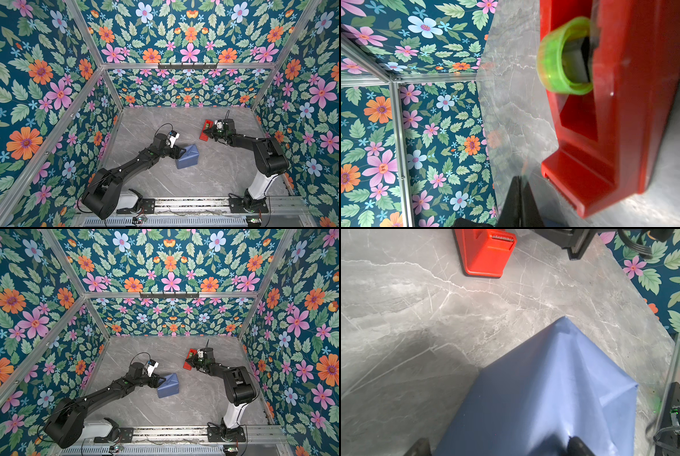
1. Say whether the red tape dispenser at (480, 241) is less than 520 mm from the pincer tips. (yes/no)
Yes
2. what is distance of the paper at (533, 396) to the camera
99 mm
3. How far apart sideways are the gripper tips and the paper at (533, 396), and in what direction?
18 mm right
